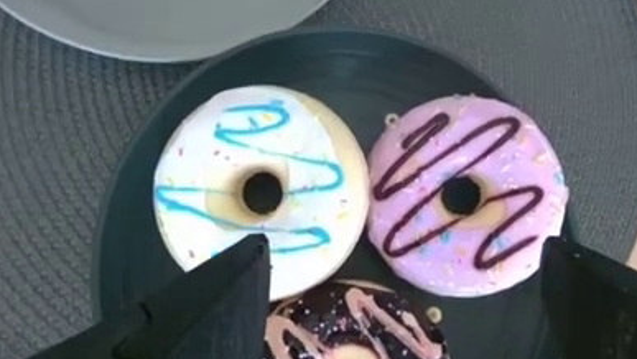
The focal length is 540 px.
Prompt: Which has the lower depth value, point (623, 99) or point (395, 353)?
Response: point (395, 353)

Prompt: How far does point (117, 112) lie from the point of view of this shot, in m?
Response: 0.240

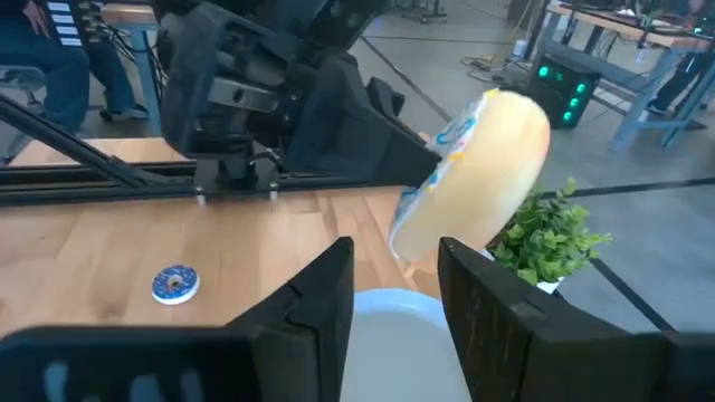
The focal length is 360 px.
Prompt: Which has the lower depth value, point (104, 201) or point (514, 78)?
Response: point (104, 201)

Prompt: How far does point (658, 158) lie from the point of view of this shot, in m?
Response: 3.005

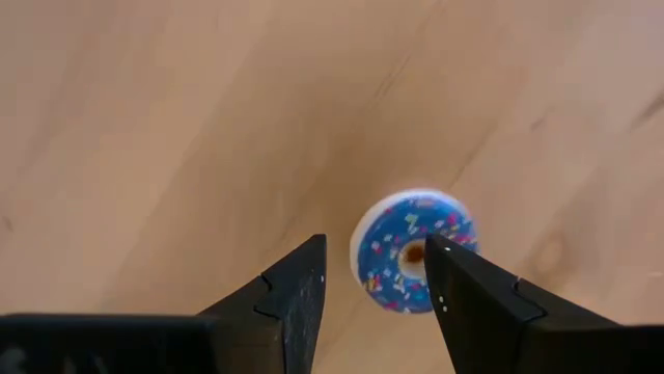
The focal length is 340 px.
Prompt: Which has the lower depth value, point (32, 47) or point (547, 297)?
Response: point (547, 297)

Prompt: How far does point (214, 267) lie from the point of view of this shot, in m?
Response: 0.146

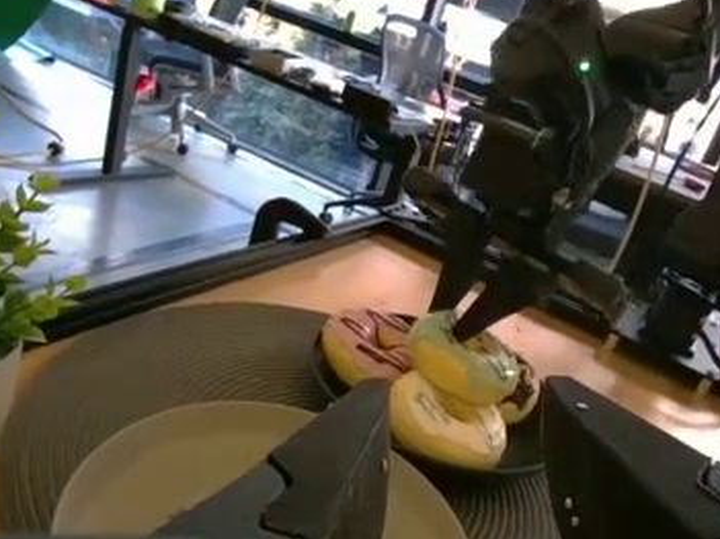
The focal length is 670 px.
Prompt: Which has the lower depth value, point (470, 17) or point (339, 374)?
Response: point (339, 374)

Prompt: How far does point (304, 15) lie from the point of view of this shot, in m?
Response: 3.709

